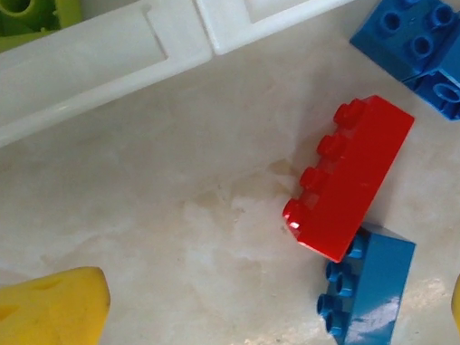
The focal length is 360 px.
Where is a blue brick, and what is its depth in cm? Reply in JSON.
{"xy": [369, 291], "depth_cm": 13.8}
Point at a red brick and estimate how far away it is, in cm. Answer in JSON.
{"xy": [349, 175], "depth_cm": 13.6}
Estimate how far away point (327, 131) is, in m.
0.17
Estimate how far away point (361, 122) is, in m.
0.14
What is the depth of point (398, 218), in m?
0.17
